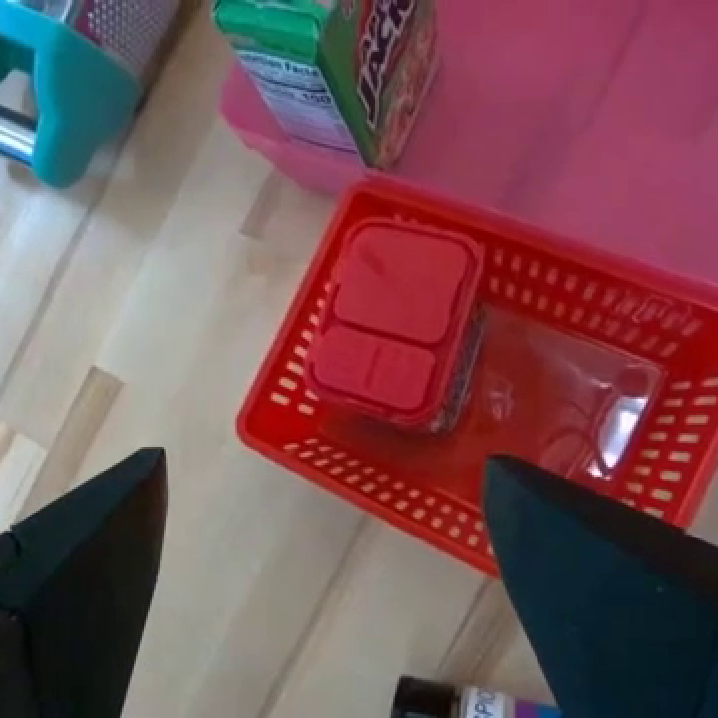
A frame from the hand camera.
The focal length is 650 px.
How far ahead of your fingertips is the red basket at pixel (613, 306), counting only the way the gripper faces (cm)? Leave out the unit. 13.1
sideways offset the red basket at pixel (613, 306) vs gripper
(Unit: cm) 11.6 to the right
